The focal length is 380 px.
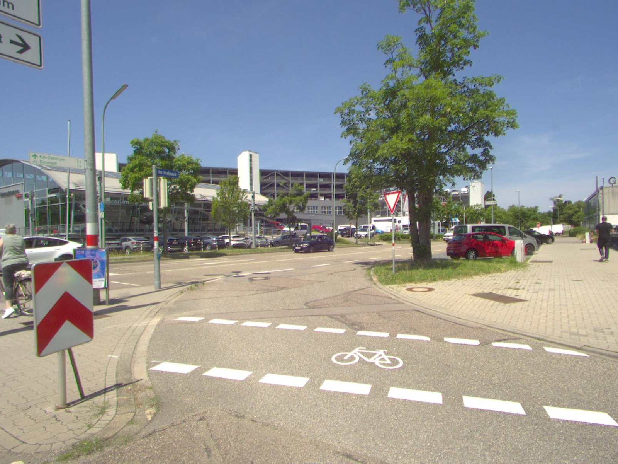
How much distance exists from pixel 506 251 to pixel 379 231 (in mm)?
46122

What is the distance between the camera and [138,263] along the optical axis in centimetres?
2118

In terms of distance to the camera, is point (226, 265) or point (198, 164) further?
point (198, 164)

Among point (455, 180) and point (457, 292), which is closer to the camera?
point (457, 292)

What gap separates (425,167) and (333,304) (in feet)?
21.3

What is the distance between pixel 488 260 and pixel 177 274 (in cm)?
1367

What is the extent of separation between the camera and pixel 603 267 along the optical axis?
1405cm

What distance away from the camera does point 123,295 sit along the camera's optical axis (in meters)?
9.90

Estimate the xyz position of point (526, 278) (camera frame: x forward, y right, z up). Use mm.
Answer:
(11777, 6817, -1406)

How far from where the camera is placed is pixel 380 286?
38.1 feet

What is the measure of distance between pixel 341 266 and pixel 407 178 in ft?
17.9

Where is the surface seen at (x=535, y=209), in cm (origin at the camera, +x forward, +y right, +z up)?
(6791, 4088, 382)

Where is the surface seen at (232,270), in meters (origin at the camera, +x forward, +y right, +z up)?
(17.14, -3.44, -1.67)

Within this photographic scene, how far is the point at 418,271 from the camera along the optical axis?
44.1 ft

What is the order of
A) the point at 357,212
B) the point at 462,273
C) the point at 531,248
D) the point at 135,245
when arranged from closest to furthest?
the point at 462,273, the point at 531,248, the point at 135,245, the point at 357,212

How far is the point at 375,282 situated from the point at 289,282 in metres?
2.86

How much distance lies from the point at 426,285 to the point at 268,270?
24.8 ft

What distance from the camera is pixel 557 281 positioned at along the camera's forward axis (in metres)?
10.9

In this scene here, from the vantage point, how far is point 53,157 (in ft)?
26.9

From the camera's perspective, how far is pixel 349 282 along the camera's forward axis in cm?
1267

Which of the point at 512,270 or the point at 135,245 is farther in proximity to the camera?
the point at 135,245

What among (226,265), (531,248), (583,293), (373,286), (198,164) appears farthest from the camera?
(198,164)

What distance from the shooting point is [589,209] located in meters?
77.3
